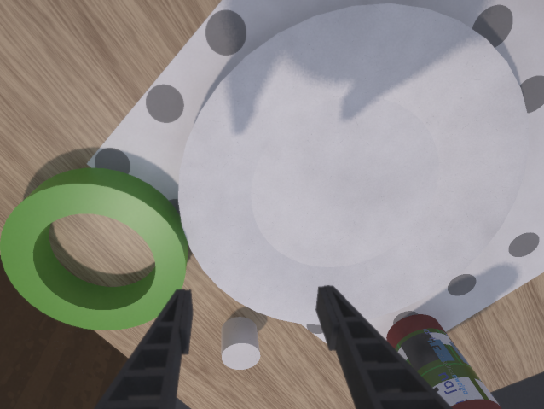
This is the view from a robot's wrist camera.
Q: Gripper-to-cylinder alignment offset, please. A rough figure will do. Tell me briefly.
A: Roughly 1 mm to the left and 109 mm down.
Q: As viewed from the wrist camera, by how much is the plate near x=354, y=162 above or below the gripper's line? A rough figure will do. Tell me briefly.
A: The plate is 25 mm up.
Q: With 100 mm more along my pointing direction, would I still be short of the roll of tape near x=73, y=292? Reply YES or NO.
A: NO.
Q: How far must I translate sideways so my jaws align with the roll of tape? A rough figure will do. Reply in plain English.
A: 118 mm to the left to line up with the roll of tape.
